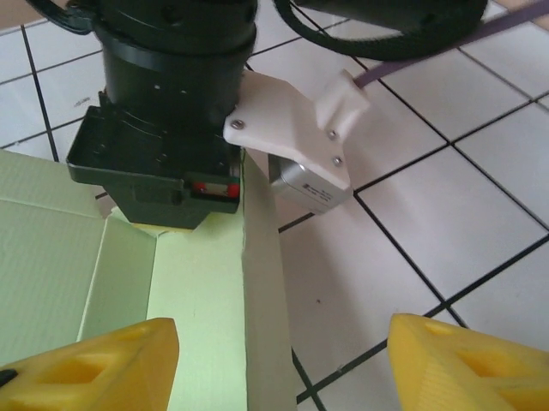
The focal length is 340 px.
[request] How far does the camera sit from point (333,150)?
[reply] Around 17.5 centimetres
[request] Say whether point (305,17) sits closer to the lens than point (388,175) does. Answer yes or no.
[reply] No
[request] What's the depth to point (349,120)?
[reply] Around 18.3 centimetres
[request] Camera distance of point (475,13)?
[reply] Around 10.9 centimetres
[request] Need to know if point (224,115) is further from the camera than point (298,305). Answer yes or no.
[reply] No
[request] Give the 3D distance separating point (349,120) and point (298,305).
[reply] Around 11.9 centimetres
